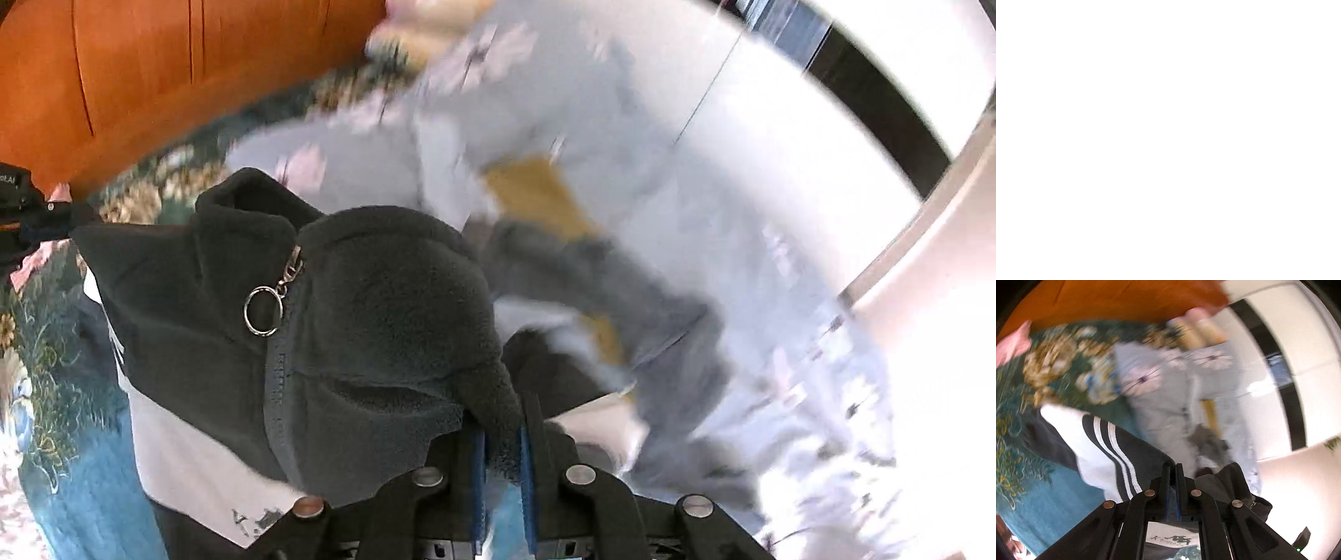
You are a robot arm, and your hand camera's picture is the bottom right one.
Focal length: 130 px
[request] Find the distance between the point at x=1087, y=375 and the camera. Tell me briefly.
[reply] Depth: 14.2 inches.
[request] Which is further off, the point at x=1192, y=464 or the point at x=1143, y=326? Tell me briefly.
[reply] Probably the point at x=1143, y=326.
[request] What distance is there between the point at x=1135, y=361 and the point at x=1204, y=320? Tell me briefly.
[reply] They're about 24.9 inches apart.
[request] Would you say the point at x=1164, y=486 sits under 8 inches away from the camera? Answer yes or no.
[reply] Yes
